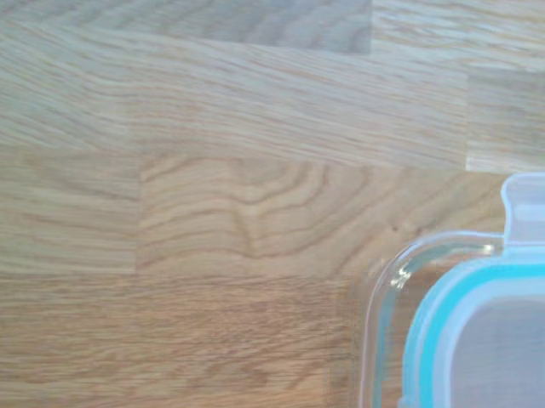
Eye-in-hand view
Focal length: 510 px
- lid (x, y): (x=485, y=340)
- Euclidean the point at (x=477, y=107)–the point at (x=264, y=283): 5 inches
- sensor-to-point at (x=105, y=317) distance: 8 inches
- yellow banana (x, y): no yellow banana in this image
